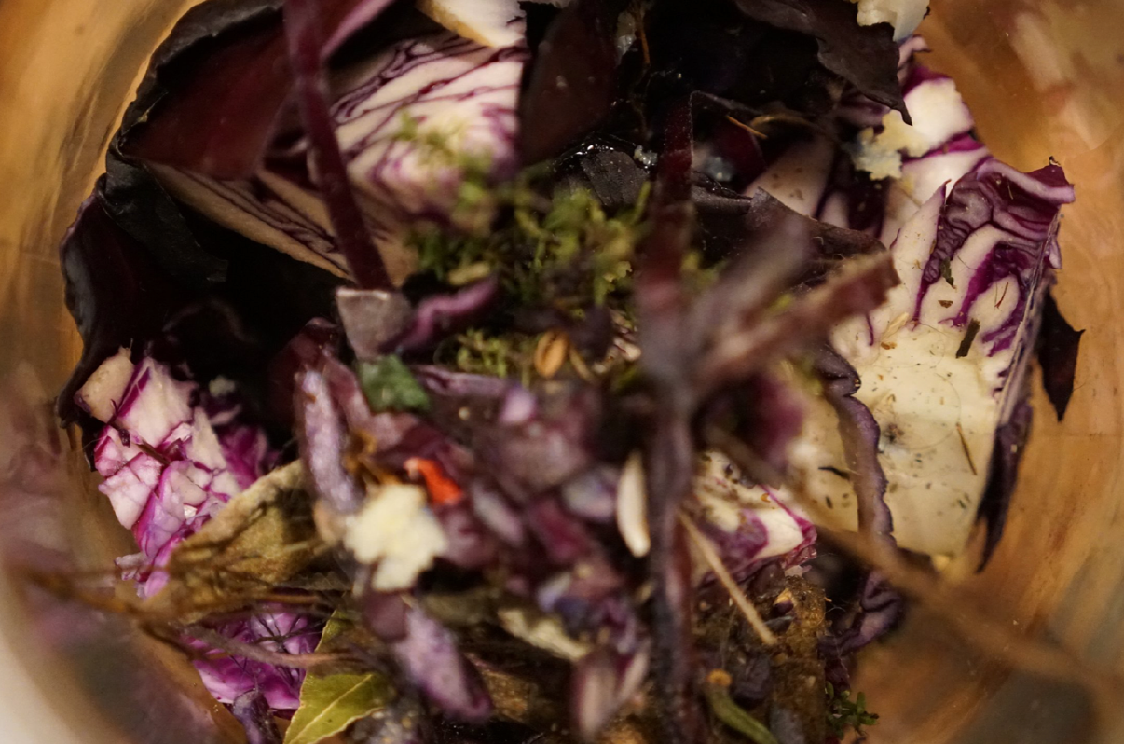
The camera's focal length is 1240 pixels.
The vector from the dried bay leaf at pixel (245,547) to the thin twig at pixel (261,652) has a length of 0.017 metres.
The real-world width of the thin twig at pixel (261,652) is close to 0.002 metres.
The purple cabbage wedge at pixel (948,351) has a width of 0.035 metres.
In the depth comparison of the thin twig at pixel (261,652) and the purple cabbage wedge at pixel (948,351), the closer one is the thin twig.
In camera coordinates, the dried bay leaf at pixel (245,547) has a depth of 0.199 metres.
